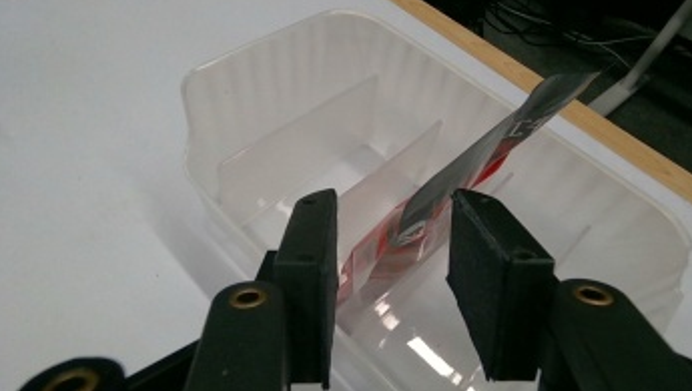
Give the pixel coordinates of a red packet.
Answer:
[456,179]

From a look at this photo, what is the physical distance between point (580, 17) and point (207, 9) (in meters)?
1.859

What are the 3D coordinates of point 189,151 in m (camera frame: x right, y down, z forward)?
(-0.086, -0.024, 0.242)

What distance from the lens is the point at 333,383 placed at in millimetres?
230

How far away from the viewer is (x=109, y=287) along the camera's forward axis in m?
0.247

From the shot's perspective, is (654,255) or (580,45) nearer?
(654,255)

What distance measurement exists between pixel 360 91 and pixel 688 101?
179.1cm

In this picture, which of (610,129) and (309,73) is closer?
(309,73)

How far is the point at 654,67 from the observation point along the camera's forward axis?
1.637m

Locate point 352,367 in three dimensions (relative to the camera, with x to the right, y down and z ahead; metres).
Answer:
(0.003, 0.092, 0.233)

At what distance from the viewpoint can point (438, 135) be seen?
0.278m

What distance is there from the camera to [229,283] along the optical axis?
258 mm

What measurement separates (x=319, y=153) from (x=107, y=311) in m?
0.155

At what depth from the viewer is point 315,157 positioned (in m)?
0.294

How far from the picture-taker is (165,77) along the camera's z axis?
1.150 feet

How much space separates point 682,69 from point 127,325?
209.9 centimetres

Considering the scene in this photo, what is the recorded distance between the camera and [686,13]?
126.9 cm
